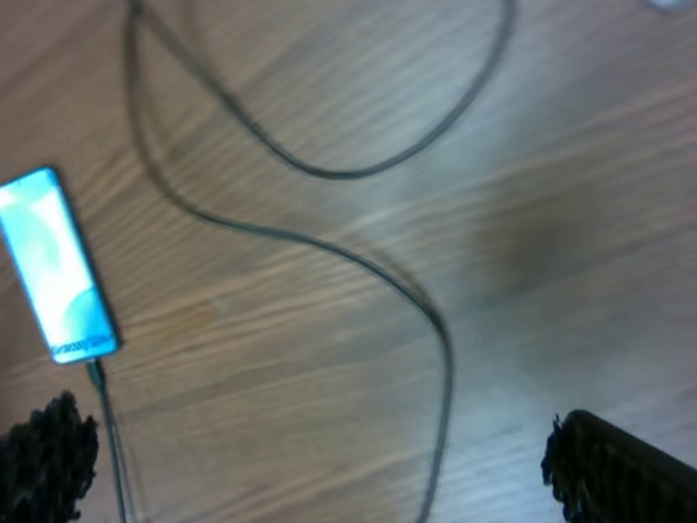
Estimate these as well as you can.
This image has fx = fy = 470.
Input: does the phone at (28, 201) fall within 0.6m of gripper tips
Output: Yes.
